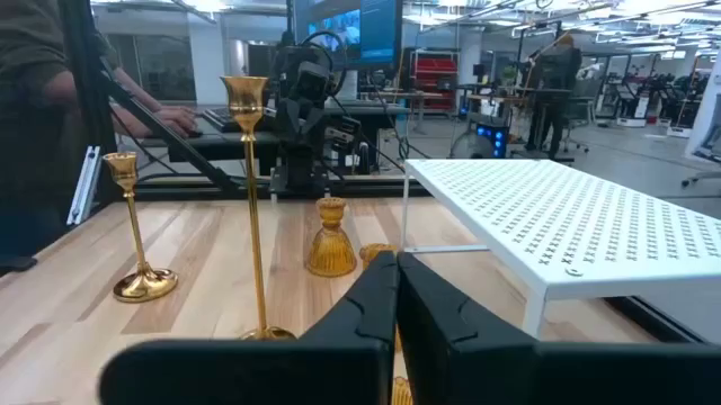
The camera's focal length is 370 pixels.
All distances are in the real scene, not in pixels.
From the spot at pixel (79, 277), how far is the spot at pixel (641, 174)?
It comes to 525 cm.
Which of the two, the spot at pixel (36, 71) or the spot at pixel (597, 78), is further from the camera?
The farther one is the spot at pixel (597, 78).
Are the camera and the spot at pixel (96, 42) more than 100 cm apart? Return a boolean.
false
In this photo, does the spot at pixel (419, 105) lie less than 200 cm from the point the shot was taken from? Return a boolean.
false
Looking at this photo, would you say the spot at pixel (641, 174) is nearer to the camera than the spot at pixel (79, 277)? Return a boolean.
false
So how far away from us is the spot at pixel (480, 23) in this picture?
451 cm.
